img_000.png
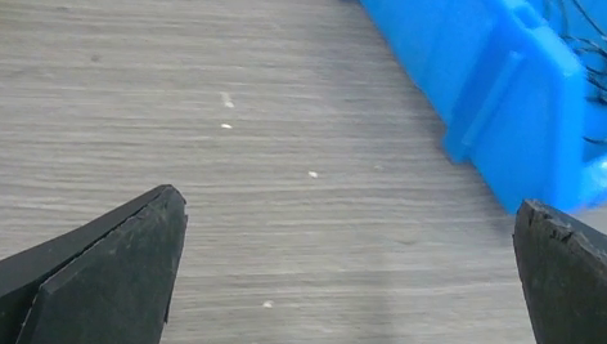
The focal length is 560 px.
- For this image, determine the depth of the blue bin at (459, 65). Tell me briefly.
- About 27.2cm.
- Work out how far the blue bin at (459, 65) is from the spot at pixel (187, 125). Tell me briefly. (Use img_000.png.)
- roughly 15.0cm
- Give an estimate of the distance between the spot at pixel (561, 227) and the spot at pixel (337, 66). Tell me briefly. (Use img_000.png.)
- Just about 23.9cm.
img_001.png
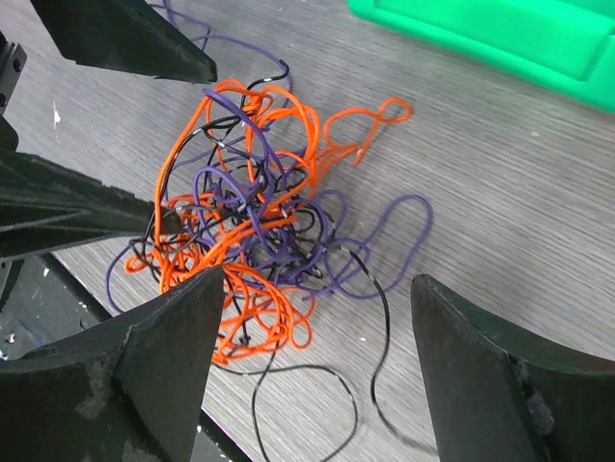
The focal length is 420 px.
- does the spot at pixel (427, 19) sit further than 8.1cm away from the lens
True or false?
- True
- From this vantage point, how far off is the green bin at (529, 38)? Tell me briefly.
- I'd say 14.5cm.
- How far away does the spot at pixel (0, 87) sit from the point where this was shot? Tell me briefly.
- It's about 18.4cm away.
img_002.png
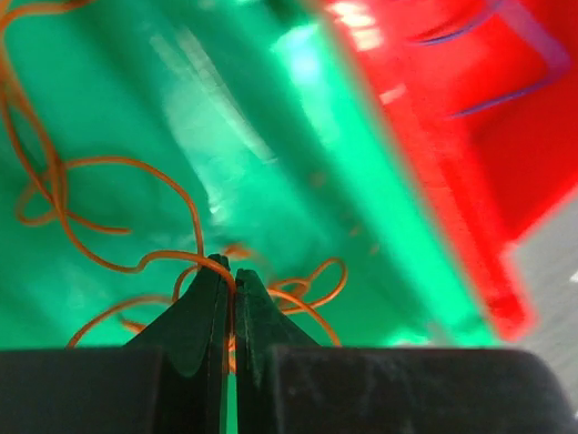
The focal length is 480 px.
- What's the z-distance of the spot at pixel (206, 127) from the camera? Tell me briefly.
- It's roughly 14.7cm from the lens.
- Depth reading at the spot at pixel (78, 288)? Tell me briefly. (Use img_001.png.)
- 33.8cm, roughly.
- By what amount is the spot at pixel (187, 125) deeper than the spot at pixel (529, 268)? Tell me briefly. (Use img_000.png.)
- Just about 18.0cm.
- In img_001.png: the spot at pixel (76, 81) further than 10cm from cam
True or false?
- True
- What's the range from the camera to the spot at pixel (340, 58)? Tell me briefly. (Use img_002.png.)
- Approximately 7.1cm.
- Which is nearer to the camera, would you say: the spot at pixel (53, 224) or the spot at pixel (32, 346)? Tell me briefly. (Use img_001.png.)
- the spot at pixel (53, 224)
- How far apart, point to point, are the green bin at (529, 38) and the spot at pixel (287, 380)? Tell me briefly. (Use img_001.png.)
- roughly 20.2cm
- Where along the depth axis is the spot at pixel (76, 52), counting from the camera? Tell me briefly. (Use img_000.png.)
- 33.1cm, roughly.
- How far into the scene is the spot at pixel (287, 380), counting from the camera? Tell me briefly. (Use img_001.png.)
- Somewhere near 23.8cm.
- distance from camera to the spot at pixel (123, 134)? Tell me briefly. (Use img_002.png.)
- Its depth is about 13.7cm.
